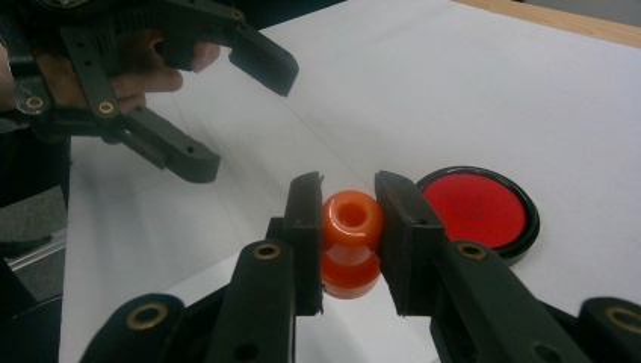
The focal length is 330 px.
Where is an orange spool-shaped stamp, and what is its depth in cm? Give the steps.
Pixel: (353, 214)
Edges: (353, 191), (353, 297)
Size in the image = 297 - 191 = 106 px
True size ≈ 3.2 cm
Distance = focal length × true size / size in the image = 330 × 3.2 / 106 = 10.0 cm
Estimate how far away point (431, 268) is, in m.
0.074
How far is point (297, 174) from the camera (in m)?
0.246
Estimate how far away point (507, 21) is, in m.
0.380
